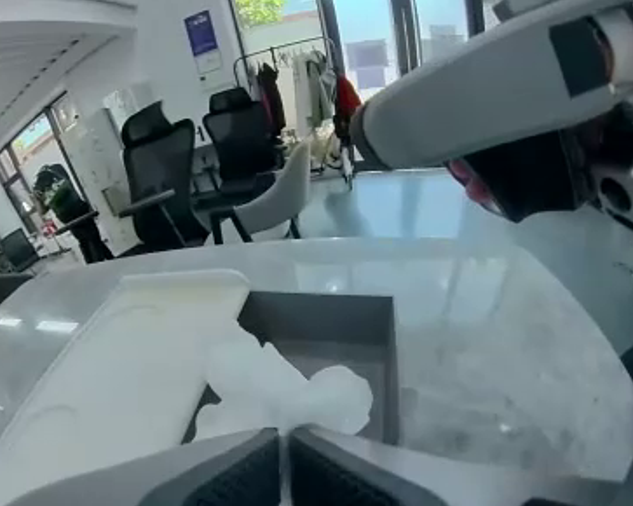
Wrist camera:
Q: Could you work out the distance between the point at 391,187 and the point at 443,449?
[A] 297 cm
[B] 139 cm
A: A
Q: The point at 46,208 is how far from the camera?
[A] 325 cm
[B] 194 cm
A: B
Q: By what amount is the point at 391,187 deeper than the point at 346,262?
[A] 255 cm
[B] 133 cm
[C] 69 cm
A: A
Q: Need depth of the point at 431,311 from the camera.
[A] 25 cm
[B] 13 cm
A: A
